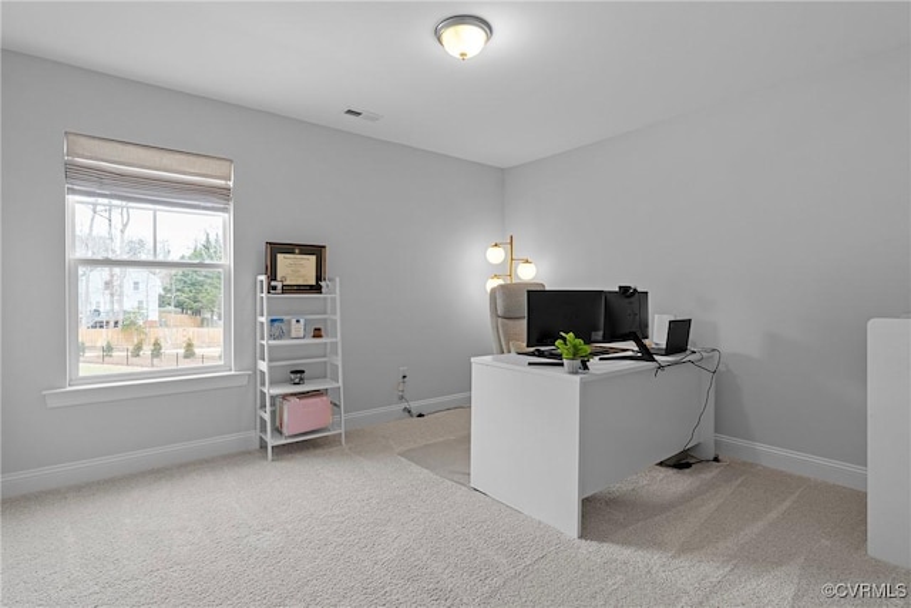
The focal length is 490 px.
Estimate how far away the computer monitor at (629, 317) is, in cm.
302.7
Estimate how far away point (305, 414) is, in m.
3.447
